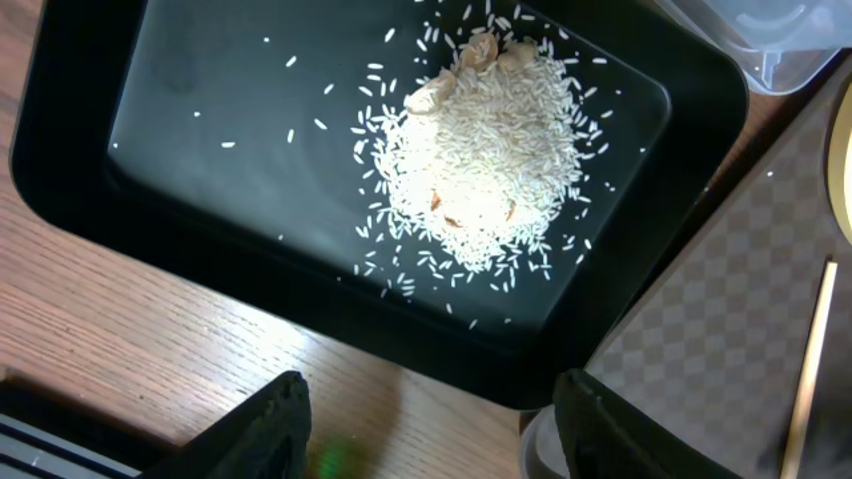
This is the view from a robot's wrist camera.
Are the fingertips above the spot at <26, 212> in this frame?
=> No.
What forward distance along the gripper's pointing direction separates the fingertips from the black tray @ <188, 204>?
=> Approx. 0.136 m.
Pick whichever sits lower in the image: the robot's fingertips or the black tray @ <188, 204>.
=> The robot's fingertips.
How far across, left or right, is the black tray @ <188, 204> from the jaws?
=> Left: 0.124 m.
